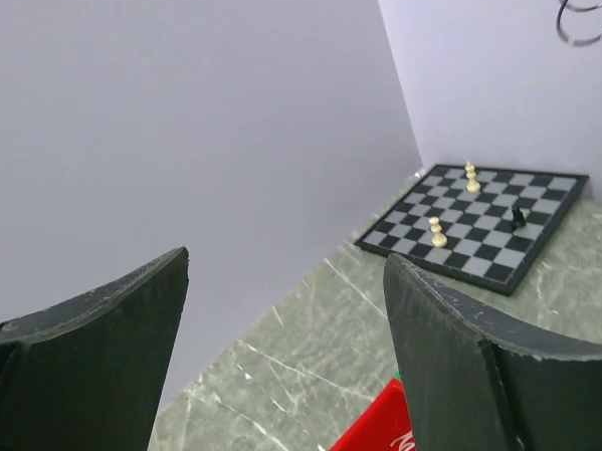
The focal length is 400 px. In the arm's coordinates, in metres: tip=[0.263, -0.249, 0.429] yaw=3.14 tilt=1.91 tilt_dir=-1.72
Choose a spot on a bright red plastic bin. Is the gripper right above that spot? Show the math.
Bright red plastic bin: pixel (384, 423)
Where the gripper would land: below the image
Gap right in the image ≈ -0.035 m
Gap up in the image ≈ 0.155 m
Image right, in the arm's axes = (cos(yaw), sin(yaw)) = (cos(3.14), sin(3.14)) = (-1.000, 0.002)
Image up, in the arm's axes = (-sin(yaw), cos(yaw)) = (-0.002, -1.000)
Move = gap right * image right + gap up * image up = -0.035 * (-1.000, 0.002) + 0.155 * (-0.002, -1.000) = (0.035, -0.155) m
Target = tip + move = (0.263, -0.249) + (0.035, -0.155) = (0.298, -0.404) m
Length of the move = sqrt(0.035^2 + (-0.155)^2) = 0.159 m
Lined up (within 0.02 m)? 0.159 >= 0.02, so no
